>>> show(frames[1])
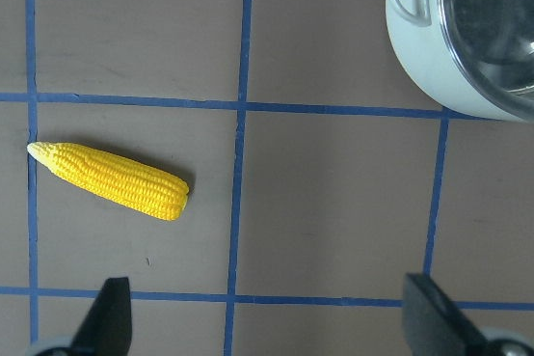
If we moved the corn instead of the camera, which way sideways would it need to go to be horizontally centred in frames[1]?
right
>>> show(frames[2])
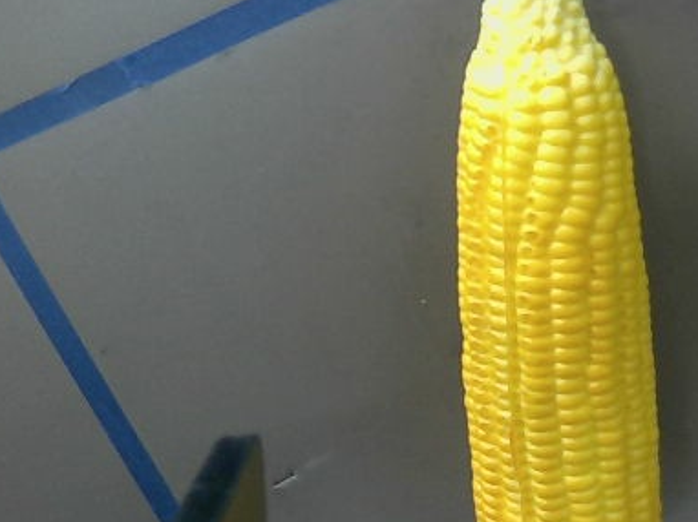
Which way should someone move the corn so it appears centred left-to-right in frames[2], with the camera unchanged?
left
